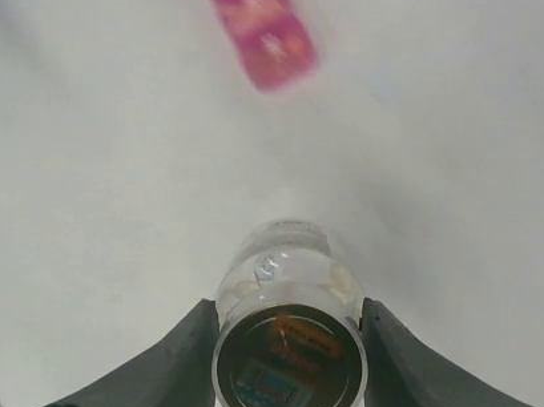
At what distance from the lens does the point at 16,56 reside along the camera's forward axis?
0.34 m

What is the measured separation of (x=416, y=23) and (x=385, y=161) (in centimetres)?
8.5

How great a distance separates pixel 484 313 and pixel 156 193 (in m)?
0.21

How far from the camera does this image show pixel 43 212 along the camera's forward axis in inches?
13.05

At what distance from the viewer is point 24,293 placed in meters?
0.33

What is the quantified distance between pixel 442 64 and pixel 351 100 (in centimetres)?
5.7

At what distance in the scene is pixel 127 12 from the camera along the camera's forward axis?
338mm

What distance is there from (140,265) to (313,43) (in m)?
0.17

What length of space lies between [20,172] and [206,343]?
0.859ft

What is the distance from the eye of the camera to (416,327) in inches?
11.58

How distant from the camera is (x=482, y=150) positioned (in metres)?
0.30

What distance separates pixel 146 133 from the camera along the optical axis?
1.076 ft

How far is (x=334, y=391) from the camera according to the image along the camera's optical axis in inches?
5.09

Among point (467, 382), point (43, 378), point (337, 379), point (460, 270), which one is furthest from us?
point (43, 378)

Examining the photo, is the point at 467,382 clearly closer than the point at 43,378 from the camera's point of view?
Yes

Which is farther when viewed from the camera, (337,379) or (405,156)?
(405,156)

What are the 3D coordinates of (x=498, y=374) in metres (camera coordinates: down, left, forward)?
(0.098, -0.131, 0.285)

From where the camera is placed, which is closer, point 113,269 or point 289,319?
point 289,319

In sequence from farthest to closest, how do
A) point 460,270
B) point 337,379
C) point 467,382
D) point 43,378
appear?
point 43,378, point 460,270, point 337,379, point 467,382

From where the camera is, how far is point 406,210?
30.2 centimetres

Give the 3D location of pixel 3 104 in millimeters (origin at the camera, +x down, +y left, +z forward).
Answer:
(-62, 170, 343)

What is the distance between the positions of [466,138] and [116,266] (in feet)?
0.73

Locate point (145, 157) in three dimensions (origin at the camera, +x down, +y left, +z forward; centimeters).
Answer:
(-2.8, 7.7, 32.7)
